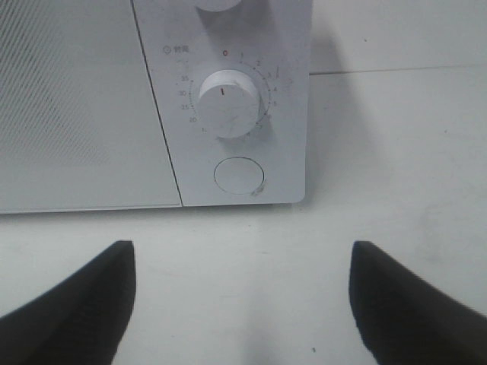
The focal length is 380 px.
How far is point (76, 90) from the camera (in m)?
0.233
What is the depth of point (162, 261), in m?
0.272
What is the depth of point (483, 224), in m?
0.274
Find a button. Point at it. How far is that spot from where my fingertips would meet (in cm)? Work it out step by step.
Where the fingertips would meet: at (244, 266), depth: about 12.0 cm
Button: at (238, 176), depth: about 26.8 cm
Forward = object depth - fingertip depth = 26.8 - 12.0 = 14.8 cm
Right of the fingertips: about -0.4 cm
Down from the fingertips: about -2.5 cm
Distance = sqrt(forward^2 + right^2 + down^2) = sqrt(14.8^2 + (-0.4)^2 + (-2.5)^2) = 15.0 cm
